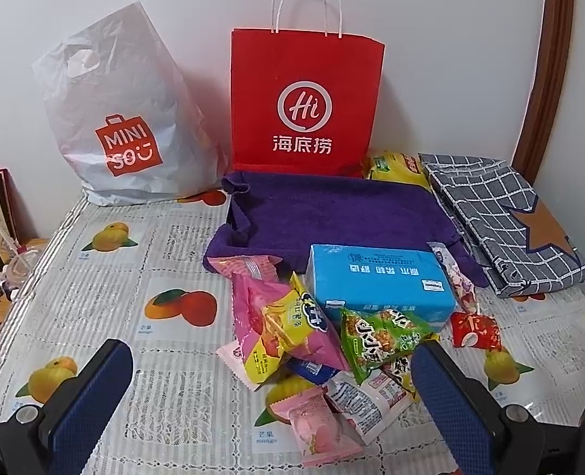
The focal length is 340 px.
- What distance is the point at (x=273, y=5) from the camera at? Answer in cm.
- approximately 47.8 centimeters
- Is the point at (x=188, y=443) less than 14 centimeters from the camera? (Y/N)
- N
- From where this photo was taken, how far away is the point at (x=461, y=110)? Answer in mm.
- approximately 626 millimeters
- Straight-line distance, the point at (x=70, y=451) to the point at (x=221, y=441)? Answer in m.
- approximately 0.217 meters
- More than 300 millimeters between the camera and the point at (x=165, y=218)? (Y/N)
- Y
